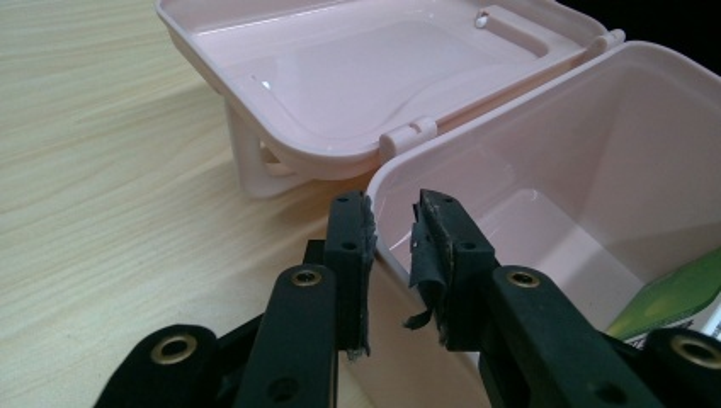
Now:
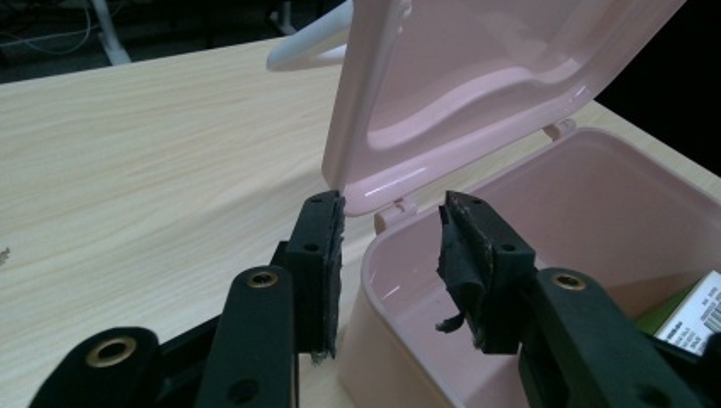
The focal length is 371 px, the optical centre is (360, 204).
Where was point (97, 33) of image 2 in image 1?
out of view
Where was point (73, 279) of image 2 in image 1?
[10, 249]
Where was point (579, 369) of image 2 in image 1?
on the gripper
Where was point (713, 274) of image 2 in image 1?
out of view
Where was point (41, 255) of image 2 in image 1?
out of view
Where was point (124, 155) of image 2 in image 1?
[71, 100]
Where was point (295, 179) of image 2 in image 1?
hidden
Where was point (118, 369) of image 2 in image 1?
on the gripper
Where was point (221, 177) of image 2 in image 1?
[191, 124]
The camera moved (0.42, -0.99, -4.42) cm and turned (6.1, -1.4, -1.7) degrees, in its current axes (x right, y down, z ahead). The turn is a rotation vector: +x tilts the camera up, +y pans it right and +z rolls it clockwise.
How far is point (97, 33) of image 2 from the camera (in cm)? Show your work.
In image 1: out of view, so can't triangulate
Estimated depth ≈ 149.6 cm
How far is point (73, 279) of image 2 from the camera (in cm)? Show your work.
In image 1: (10, 249)
Lens distortion: small
With the camera's turn undone = (10, 249) rotated by (-6.1, 1.4, 1.7) degrees = (19, 278)
Shift in x = 19 - 73 = -54 px
Pixels from centre = 19 - 360 = -341 px
Depth = (focal length * move right - pixels from centre * move ahead) / shift = (371 * 0.42 - (-341) * (-4.42)) / (-54) = (155.82 - 1507.22) / (-54) = -1351.4 / (-54) = 25.0 cm
